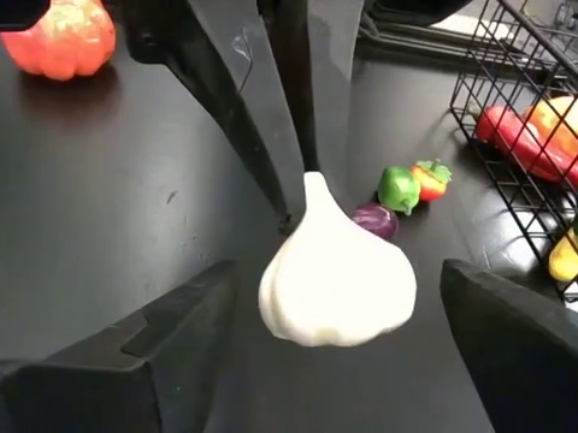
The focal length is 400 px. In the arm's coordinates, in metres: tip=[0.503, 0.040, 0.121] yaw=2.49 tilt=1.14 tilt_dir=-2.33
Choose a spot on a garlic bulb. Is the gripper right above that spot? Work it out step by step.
Garlic bulb: pixel (338, 283)
Going straight down, the gripper lands at: (350, 280)
Error right in the image ≈ -0.008 m
Error up in the image ≈ -0.011 m
Image right, in the arm's axes = (cos(yaw), sin(yaw)) = (cos(2.49), sin(2.49)) = (-0.795, 0.606)
Image up, in the arm's axes = (-sin(yaw), cos(yaw)) = (-0.606, -0.795)
Move = error right · image right + error up · image up = -0.008 · (-0.795, 0.606) + (-0.011) · (-0.606, -0.795) = (0.013, 0.004) m
Goal = tip + move = (0.503, 0.040) + (0.013, 0.004) = (0.516, 0.044) m
Distance to move = √(0.013² + 0.004²) = 0.014 m
Lined up (within 0.02 m)? 0.014 < 0.02, so yes
